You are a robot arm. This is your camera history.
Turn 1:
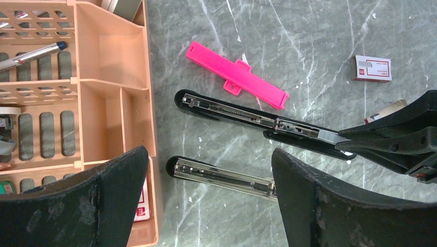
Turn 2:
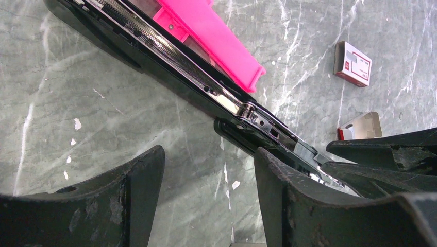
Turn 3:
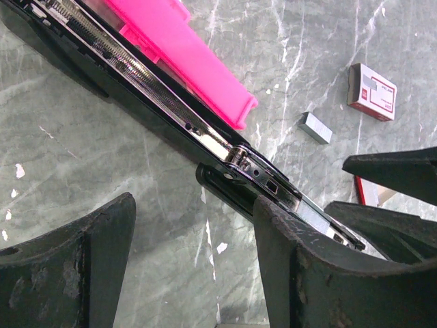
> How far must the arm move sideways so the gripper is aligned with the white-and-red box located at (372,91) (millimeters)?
167 millimetres to the right
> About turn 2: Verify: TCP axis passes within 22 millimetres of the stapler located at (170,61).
No
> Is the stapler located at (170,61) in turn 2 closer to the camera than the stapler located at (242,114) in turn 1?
Yes
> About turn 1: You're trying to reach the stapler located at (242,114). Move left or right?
Right
